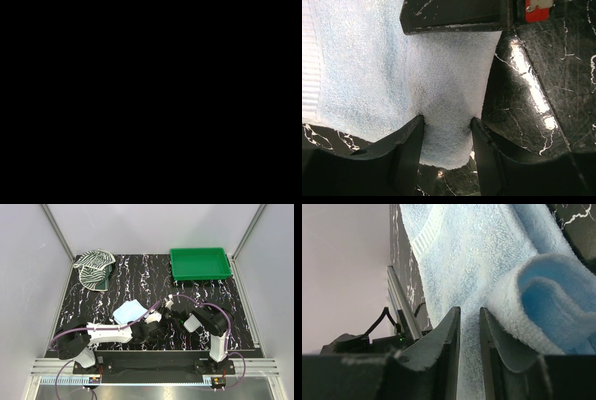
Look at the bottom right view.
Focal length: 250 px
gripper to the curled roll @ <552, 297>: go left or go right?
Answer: right
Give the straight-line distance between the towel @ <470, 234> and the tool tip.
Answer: about 53 mm
